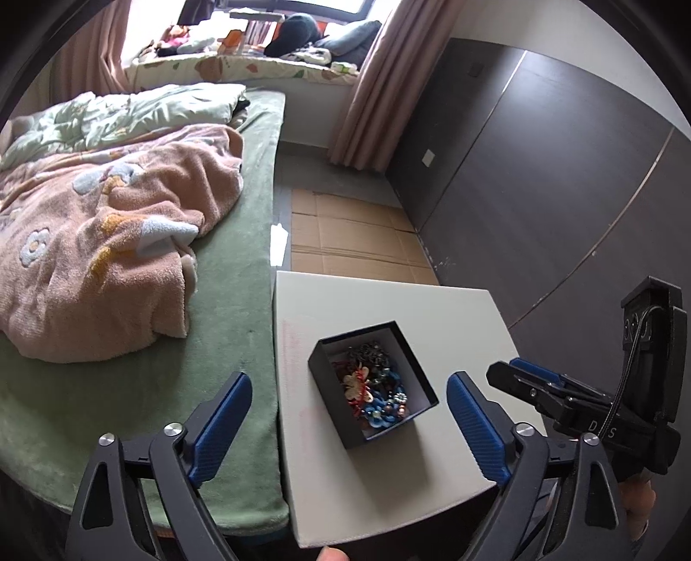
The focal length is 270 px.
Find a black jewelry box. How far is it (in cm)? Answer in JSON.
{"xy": [322, 363], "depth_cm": 26.7}
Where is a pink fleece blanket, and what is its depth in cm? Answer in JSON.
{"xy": [142, 201], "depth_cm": 27.7}
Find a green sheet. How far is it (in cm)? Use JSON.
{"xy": [150, 394], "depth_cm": 21.7}
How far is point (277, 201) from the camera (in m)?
1.205
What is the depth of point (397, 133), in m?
1.427
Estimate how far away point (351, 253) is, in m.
1.132
